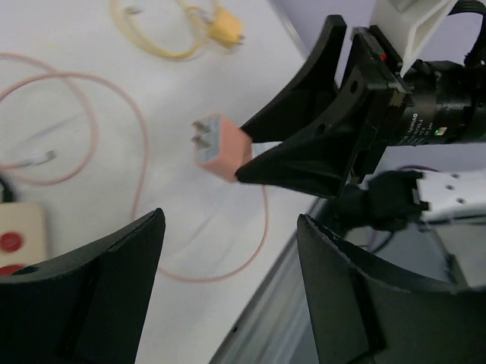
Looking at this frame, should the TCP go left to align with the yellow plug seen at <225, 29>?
yes
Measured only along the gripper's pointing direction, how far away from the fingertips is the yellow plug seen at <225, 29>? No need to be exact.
39 centimeters
